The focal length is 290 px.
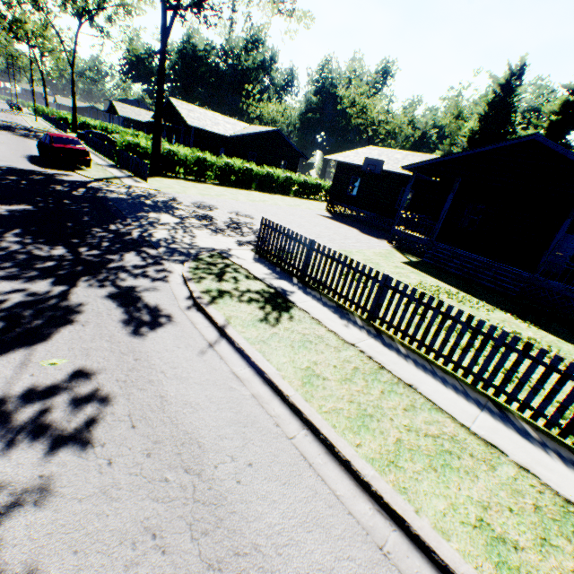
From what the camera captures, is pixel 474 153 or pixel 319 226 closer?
pixel 474 153

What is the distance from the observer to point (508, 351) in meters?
5.06

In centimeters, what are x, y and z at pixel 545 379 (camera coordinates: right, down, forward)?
(426, 153, 473)

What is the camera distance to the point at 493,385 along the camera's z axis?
5.30 m

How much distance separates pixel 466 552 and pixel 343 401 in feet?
6.35

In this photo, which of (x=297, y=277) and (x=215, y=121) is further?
(x=215, y=121)

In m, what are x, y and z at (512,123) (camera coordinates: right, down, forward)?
(34.63, -25.13, 44.06)

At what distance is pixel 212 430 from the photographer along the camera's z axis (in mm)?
3436

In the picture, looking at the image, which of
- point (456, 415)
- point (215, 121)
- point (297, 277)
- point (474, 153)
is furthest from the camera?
point (215, 121)

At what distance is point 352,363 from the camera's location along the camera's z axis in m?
5.16

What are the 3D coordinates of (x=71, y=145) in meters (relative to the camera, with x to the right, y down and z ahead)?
(-12.26, -8.03, 16.31)

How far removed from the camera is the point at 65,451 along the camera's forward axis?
2836 millimetres

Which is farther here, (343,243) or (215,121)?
(215,121)

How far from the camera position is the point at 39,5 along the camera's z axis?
34250 millimetres

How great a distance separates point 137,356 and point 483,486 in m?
4.85

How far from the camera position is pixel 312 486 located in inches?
122

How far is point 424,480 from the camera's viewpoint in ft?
11.0

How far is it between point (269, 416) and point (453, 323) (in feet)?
13.5

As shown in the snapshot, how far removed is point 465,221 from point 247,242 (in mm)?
23058

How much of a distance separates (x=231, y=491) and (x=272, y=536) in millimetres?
538

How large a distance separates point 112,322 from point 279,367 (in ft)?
9.56

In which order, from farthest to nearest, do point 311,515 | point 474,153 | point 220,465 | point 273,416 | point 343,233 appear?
point 343,233 > point 474,153 > point 273,416 > point 220,465 > point 311,515

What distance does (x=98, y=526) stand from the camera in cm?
237
